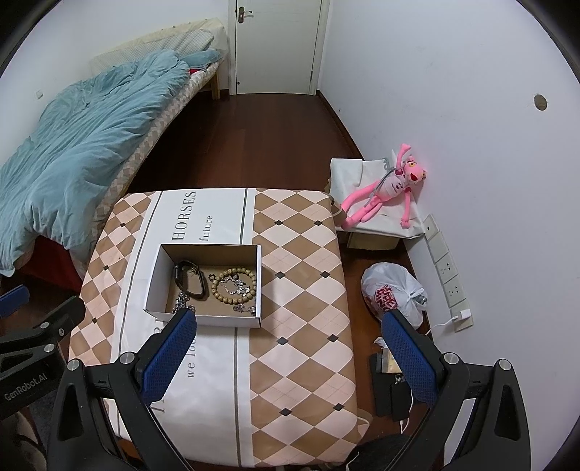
true distance the spot at pixel column 183, row 128 to the spot at pixel column 159, row 285: 67.9 inches
estimated depth of the spot at pixel column 183, row 128: 60.1 inches
shallower of the spot at pixel column 462, row 153 and the spot at pixel column 159, row 285: the spot at pixel column 159, row 285
range the spot at pixel column 359, row 400 to the spot at pixel column 462, row 153: 36.5 inches
estimated depth of the spot at pixel column 154, row 107: 26.7 inches
